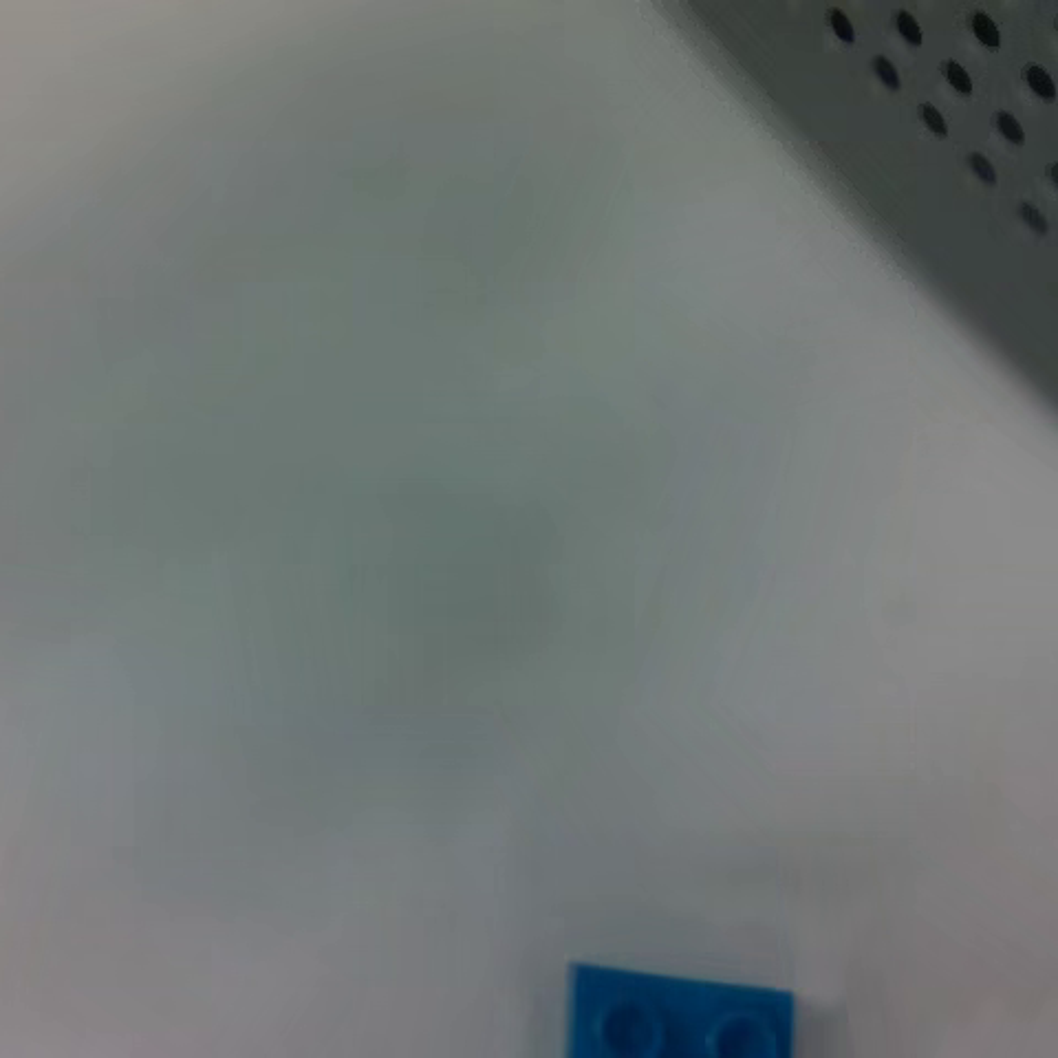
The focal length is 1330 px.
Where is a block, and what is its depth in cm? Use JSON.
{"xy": [682, 1019], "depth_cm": 19.7}
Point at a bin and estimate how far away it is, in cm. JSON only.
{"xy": [940, 122], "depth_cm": 19.3}
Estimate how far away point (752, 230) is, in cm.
23.9
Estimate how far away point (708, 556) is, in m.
0.223
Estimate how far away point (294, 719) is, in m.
0.220
